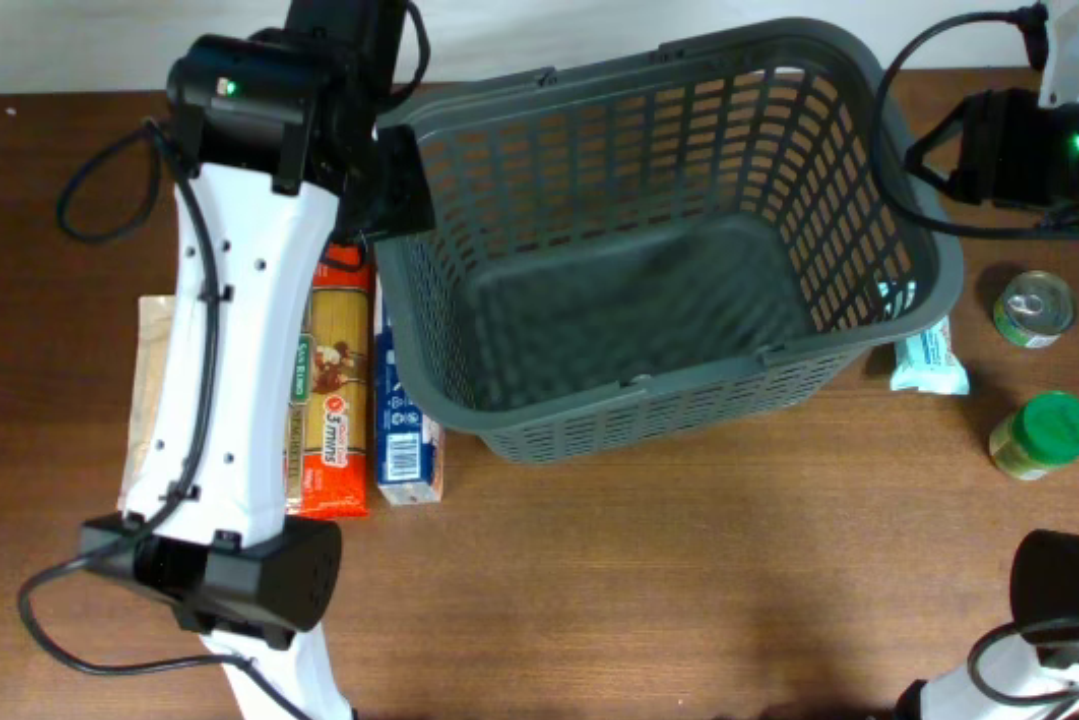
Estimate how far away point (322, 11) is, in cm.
48.9
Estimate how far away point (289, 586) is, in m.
0.47
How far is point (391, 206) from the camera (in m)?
0.61
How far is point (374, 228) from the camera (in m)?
0.61
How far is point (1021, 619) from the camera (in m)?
0.52
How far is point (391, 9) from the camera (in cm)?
51.9
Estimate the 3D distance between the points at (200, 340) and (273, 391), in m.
0.04
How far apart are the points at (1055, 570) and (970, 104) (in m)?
0.28
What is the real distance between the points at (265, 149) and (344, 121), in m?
0.04
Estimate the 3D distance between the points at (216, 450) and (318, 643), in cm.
22.3
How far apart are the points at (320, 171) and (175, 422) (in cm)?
13.6
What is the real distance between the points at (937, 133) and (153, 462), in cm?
51.2
